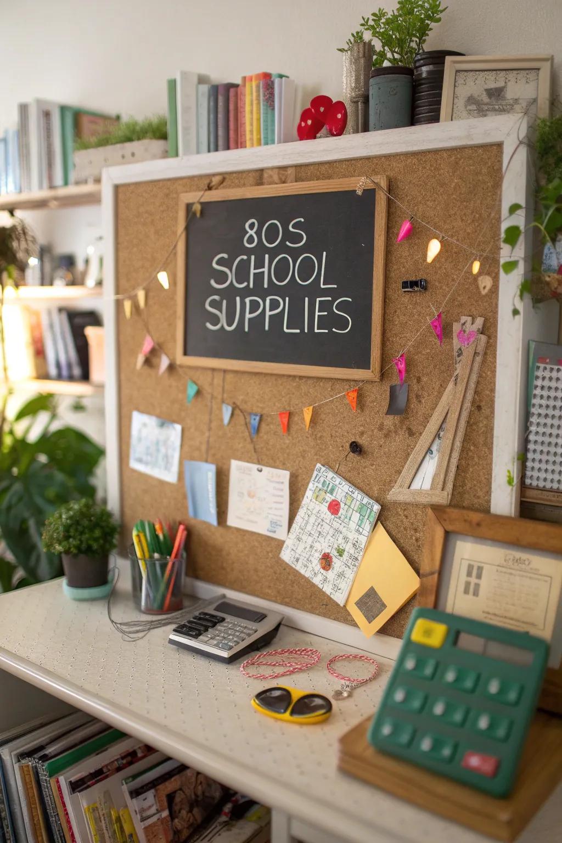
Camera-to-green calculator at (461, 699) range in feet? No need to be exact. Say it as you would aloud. Five feet
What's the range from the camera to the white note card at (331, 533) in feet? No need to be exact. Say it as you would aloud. Six feet
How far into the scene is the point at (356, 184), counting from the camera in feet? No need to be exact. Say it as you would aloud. Six feet
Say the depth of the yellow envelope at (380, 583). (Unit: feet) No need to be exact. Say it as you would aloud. Six feet
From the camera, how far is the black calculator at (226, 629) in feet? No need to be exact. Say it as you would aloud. Six feet
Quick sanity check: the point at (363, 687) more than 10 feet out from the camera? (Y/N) N
